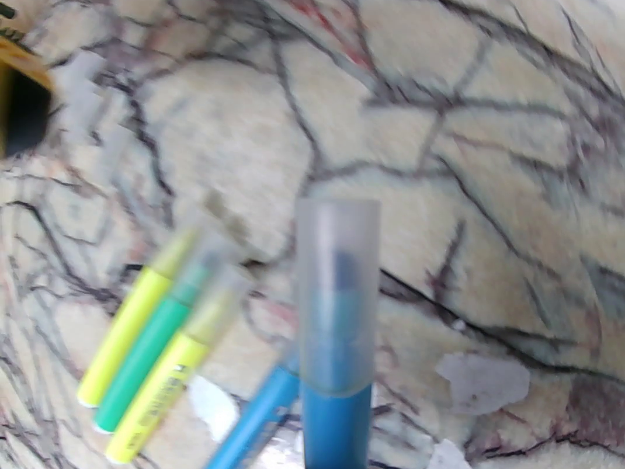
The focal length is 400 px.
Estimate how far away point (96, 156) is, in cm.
20.4
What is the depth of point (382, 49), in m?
0.158
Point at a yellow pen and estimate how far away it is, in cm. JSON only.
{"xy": [216, 309], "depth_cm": 15.4}
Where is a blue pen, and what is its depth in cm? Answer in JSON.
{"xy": [258, 421], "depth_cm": 14.2}
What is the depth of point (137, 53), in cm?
20.7
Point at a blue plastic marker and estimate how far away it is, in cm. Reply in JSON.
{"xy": [339, 232], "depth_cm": 6.4}
